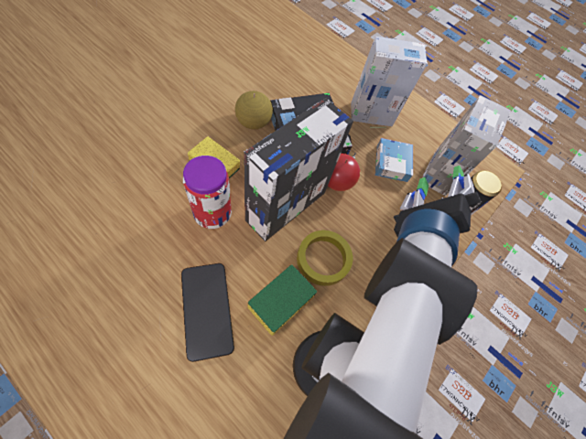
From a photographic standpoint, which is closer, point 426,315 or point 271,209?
point 426,315

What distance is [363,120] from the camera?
809 millimetres

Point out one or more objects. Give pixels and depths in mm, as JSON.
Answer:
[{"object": "sponge", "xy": [281, 299], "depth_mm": 570}, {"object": "jar", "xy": [208, 191], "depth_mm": 533}, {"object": "phone", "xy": [206, 313], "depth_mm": 577}, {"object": "box", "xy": [387, 80], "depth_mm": 704}]

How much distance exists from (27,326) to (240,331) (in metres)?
0.331

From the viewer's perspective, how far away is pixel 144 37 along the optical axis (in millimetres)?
853

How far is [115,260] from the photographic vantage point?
606mm

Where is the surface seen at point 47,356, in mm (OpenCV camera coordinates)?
(-376, 210, 530)

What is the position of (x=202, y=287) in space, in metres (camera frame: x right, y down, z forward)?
(-0.155, 0.117, 0.595)

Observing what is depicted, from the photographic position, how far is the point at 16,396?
106.1cm

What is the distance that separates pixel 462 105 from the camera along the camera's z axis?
1.861 m

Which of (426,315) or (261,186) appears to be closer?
(426,315)

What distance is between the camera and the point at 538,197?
1648 mm

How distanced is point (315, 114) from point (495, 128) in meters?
0.340

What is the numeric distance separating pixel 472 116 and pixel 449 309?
16.66 inches

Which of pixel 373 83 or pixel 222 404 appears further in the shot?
pixel 373 83

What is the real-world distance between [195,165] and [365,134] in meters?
0.427

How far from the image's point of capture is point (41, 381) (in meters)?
0.515

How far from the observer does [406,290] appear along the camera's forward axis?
339mm
